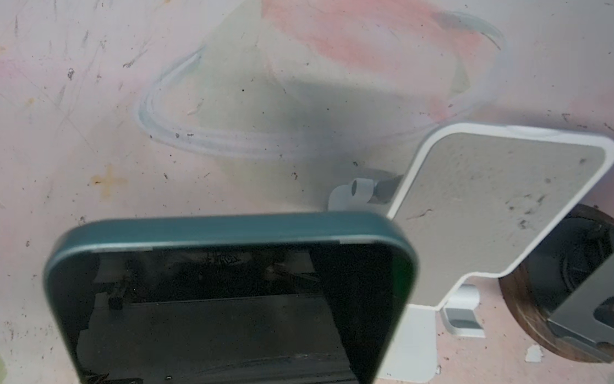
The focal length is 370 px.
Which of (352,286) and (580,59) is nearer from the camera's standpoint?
(352,286)

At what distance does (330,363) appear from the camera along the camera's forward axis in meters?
0.08

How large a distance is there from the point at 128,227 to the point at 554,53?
35.5cm

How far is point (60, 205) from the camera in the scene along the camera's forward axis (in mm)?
208

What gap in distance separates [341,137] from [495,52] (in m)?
0.13

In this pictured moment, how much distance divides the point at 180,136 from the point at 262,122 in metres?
0.06

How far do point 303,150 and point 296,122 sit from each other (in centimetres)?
2.1

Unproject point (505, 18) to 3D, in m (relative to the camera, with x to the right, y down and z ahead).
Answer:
(0.139, -0.117, 0.337)

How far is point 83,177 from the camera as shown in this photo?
0.715 feet

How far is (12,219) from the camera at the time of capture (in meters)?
0.20

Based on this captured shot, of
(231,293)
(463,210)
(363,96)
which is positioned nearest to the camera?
(231,293)

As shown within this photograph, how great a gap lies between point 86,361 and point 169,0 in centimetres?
27.6

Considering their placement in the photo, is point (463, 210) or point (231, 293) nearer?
point (231, 293)

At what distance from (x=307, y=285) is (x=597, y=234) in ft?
0.83

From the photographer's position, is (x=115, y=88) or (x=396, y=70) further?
(x=396, y=70)

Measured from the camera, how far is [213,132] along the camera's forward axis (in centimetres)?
25.0

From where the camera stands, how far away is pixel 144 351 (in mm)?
69

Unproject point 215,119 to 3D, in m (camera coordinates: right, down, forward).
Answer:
(-0.065, -0.046, 0.254)

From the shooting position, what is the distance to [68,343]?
0.06 metres

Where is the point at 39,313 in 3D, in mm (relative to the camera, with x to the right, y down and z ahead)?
(-158, 67, 184)

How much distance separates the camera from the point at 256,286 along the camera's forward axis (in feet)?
0.22

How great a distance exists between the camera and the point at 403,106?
0.955 feet

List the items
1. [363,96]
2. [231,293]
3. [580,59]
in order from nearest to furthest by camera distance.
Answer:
1. [231,293]
2. [363,96]
3. [580,59]
